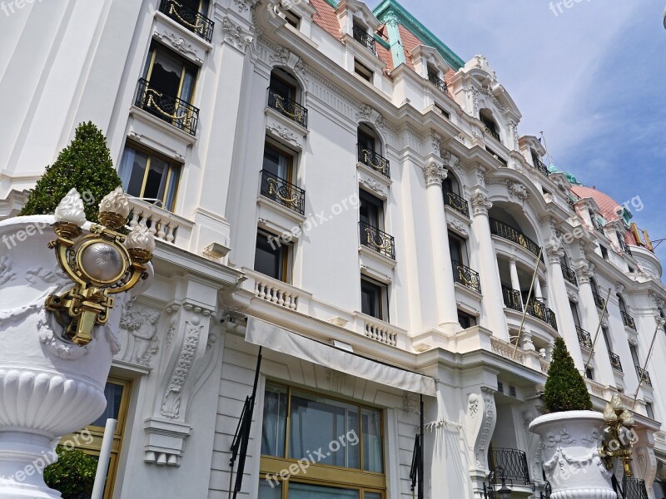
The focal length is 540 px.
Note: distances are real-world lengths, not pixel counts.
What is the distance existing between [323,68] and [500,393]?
10.7 meters

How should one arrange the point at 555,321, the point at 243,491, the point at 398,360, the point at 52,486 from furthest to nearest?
the point at 555,321, the point at 398,360, the point at 243,491, the point at 52,486

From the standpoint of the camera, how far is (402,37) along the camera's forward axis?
77.7 ft

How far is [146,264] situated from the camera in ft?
13.8

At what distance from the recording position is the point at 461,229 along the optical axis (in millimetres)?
18281

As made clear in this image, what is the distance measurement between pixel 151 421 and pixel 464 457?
7.80 meters

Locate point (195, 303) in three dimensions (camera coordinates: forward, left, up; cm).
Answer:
(925, 238, -94)

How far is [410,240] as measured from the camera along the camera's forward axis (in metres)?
16.1

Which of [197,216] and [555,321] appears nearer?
[197,216]

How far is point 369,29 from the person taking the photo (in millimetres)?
20500

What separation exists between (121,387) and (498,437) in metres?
11.2

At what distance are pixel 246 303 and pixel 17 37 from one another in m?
7.03

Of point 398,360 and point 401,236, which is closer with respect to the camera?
point 398,360

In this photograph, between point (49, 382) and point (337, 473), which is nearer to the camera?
point (49, 382)

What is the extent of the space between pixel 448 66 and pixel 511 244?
8.40 m

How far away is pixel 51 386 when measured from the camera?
3457 mm

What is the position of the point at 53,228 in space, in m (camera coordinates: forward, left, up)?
(3.83, 2.00, 0.15)

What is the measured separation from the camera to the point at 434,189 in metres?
17.6

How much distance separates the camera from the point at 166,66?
12.2 m

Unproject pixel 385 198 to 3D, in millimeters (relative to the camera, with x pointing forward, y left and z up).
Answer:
(16594, -1637, 1585)

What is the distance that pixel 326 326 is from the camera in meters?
11.9

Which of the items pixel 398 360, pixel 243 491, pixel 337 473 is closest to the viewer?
pixel 243 491

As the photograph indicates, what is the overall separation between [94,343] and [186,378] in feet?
18.0
